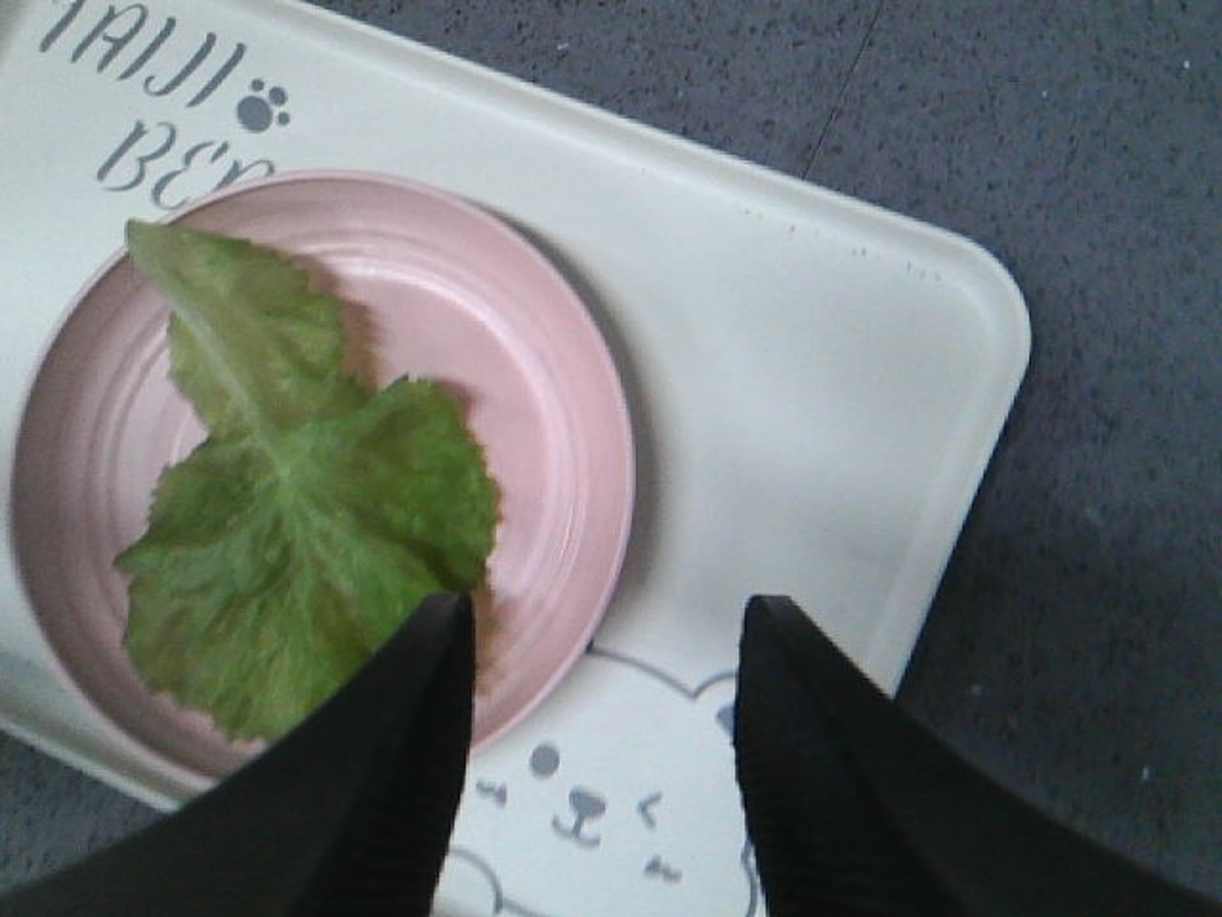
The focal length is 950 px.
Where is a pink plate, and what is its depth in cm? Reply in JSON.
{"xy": [461, 306], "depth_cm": 31.5}
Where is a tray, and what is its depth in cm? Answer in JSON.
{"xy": [821, 348], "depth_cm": 30.3}
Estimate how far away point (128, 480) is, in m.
0.316
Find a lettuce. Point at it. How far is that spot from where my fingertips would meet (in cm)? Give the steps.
Where the fingertips would meet: at (608, 665), depth: about 12.0 cm
Lettuce: at (333, 501), depth: about 28.8 cm
Ahead = object depth - fingertip depth = 28.8 - 12.0 = 16.8 cm
Right of the fingertips: about -8.3 cm
Down from the fingertips: about -0.8 cm
Straight-line distance = sqrt(ahead^2 + right^2 + down^2) = sqrt(16.8^2 + (-8.3)^2 + (-0.8)^2) = 18.8 cm
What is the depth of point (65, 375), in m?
0.310
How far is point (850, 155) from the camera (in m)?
0.318
